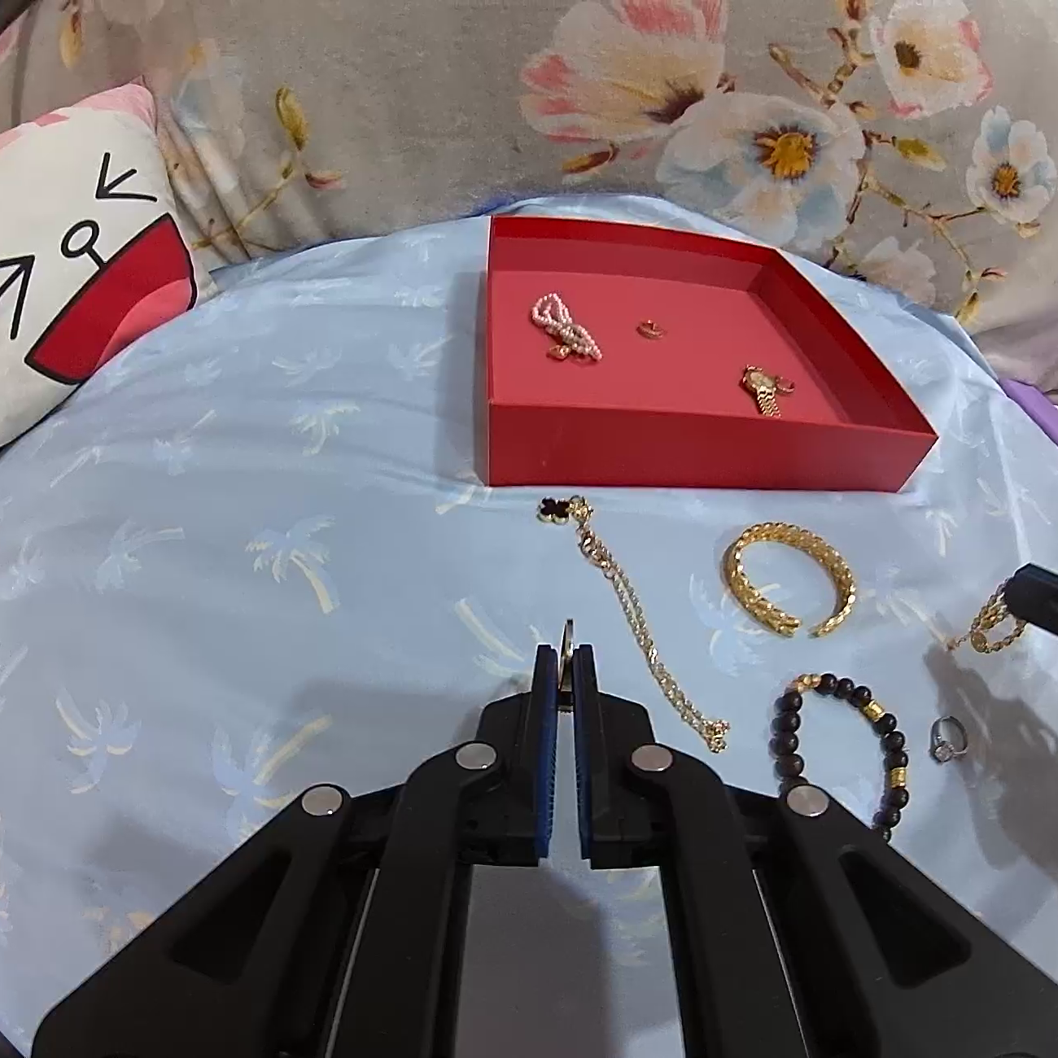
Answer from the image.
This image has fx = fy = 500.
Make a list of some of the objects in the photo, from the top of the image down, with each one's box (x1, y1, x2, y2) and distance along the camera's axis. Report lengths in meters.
1. red box: [479, 216, 936, 491], 0.307 m
2. gold watch: [741, 365, 794, 417], 0.289 m
3. gold bangle: [724, 522, 856, 636], 0.184 m
4. black bead bracelet: [772, 673, 909, 842], 0.146 m
5. silver ring: [930, 715, 968, 763], 0.144 m

